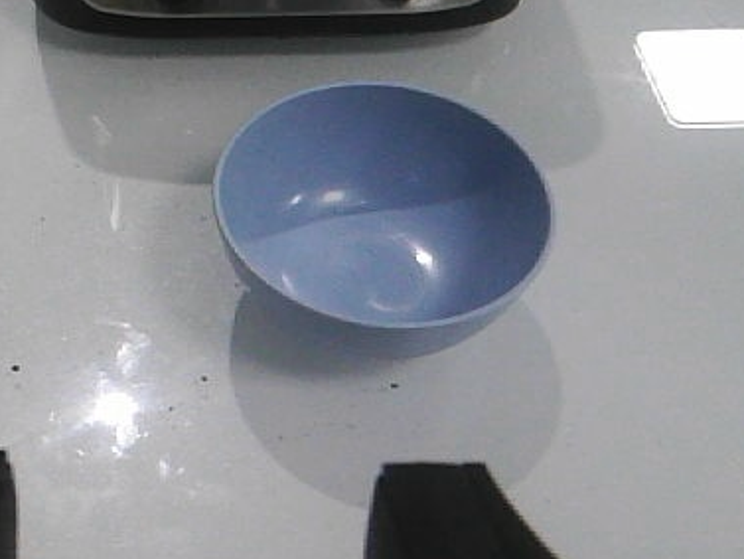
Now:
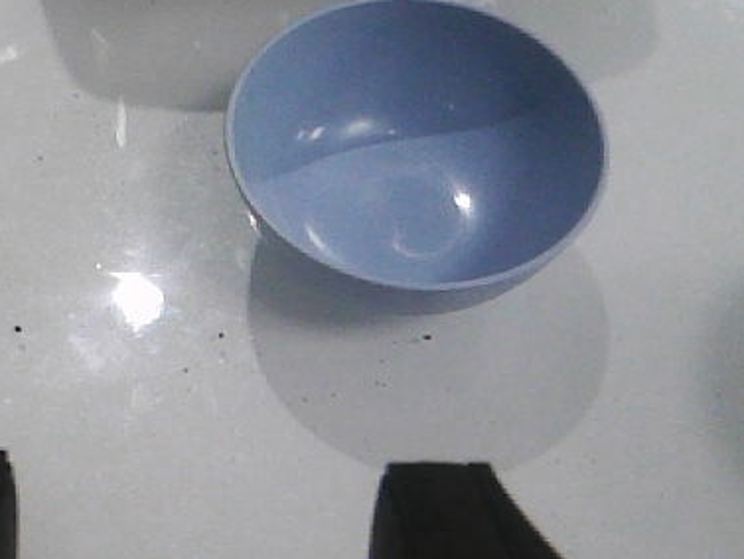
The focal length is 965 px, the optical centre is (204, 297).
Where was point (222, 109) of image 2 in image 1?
[209, 181]
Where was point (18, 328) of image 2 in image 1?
[15, 368]
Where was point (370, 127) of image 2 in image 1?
[343, 197]
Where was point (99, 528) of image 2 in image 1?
[86, 550]
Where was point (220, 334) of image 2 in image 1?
[203, 378]
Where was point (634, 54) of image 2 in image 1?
[582, 146]
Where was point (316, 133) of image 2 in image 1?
[295, 200]
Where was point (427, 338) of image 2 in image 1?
[394, 386]
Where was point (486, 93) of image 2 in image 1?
[448, 170]
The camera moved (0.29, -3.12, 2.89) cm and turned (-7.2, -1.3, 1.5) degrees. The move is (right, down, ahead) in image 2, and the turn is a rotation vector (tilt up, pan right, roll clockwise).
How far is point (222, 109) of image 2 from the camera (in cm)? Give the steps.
Match in image 1: (209, 181)
Lens distortion: small
With the camera's turn undone = (209, 181) rotated by (7.2, 1.3, -1.5) degrees = (227, 55)
Shift in y = 55 − 109 = -54 px
Pixels from centre = 55 − 297 = -242 px
Depth = (focal length × move down − pixels from centre × move ahead) / shift = (965 × (-3.12) − (-242) × 2.89) / (-54) = (-3010.8 − (-699.38)) / (-54) = -2311.42 / (-54) = 42.8 cm
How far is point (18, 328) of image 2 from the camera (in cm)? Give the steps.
Match in image 1: (15, 368)
Lens distortion: small
With the camera's turn undone = (15, 368) rotated by (7.2, 1.3, -1.5) degrees = (38, 251)
Shift in y = 251 − 328 = -77 px
Pixels from centre = 251 − 297 = -46 px
Depth = (focal length × move down − pixels from centre × move ahead) / shift = (965 × (-3.12) − (-46) × 2.89) / (-77) = (-3010.8 − (-132.94)) / (-77) = -2877.86 / (-77) = 37.4 cm
